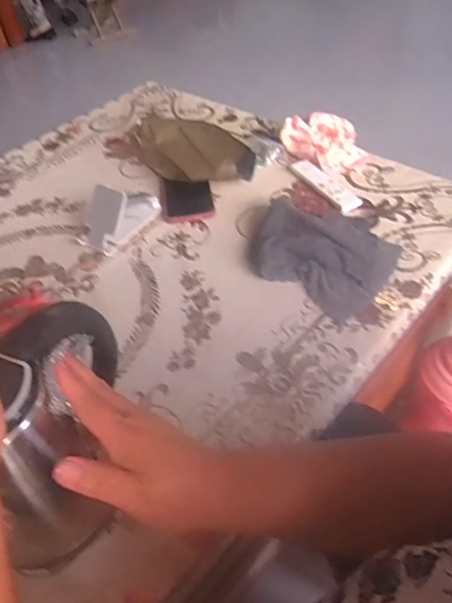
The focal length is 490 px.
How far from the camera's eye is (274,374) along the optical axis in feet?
1.867

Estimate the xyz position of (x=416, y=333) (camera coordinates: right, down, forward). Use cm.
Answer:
(31.4, 5.2, 83.6)

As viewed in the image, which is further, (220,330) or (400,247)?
(400,247)

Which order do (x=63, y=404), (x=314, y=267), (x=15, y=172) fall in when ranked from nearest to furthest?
(x=63, y=404) < (x=314, y=267) < (x=15, y=172)

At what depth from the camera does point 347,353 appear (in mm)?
582

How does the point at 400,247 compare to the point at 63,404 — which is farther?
the point at 400,247

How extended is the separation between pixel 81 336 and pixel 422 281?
17.72 inches

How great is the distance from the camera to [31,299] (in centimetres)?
66.6

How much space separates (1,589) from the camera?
0.269m

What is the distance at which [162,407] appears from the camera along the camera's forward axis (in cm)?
54.5

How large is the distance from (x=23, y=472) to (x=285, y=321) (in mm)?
353

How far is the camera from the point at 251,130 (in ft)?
3.119

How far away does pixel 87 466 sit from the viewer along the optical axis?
1.048ft

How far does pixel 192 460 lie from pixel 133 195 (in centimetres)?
52.7

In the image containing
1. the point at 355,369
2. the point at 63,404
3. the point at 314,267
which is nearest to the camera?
the point at 63,404

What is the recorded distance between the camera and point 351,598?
1.039 ft

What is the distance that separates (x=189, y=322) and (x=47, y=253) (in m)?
0.267

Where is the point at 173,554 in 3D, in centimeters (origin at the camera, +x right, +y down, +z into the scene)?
(-4.8, 22.8, 44.5)

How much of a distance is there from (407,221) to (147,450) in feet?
1.858

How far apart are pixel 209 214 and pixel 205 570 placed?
498 millimetres

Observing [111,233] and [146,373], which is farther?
[111,233]

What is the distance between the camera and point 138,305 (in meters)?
0.648

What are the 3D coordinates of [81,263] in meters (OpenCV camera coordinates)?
(-0.215, -0.056, 0.712)
